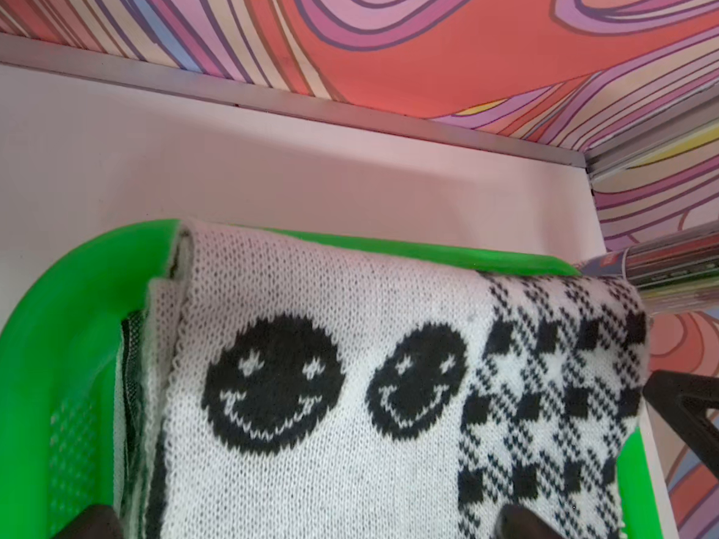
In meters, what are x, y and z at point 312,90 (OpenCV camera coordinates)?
(-0.045, -0.147, 0.372)

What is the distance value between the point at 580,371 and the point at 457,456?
0.093 metres

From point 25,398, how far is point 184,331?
5.6 cm

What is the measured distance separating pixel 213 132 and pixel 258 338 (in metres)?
0.194

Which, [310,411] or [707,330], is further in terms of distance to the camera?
[707,330]

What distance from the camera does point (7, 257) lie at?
20.1 cm

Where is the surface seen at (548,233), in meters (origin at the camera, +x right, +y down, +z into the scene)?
(0.205, -0.035, 0.495)

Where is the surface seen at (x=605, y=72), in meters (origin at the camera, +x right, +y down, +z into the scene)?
(0.242, -0.183, 0.464)

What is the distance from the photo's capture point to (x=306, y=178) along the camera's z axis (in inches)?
12.97

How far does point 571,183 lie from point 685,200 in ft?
0.464

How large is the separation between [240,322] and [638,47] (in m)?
0.469

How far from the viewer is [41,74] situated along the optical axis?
23.8 cm

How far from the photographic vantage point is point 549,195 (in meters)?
0.516

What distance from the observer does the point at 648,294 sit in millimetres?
406

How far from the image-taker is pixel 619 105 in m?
0.536

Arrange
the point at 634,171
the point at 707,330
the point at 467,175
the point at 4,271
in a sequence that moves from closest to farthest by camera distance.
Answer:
the point at 4,271
the point at 467,175
the point at 707,330
the point at 634,171

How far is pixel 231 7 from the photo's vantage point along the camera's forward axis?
0.283 m

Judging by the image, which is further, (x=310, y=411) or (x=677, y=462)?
(x=677, y=462)

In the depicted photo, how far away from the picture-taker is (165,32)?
28.4 centimetres

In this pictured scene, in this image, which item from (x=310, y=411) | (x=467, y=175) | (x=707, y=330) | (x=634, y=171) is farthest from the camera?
(x=634, y=171)

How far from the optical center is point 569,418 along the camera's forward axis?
10.47 inches

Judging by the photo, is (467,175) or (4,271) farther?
(467,175)

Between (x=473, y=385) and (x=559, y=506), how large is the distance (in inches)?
3.95
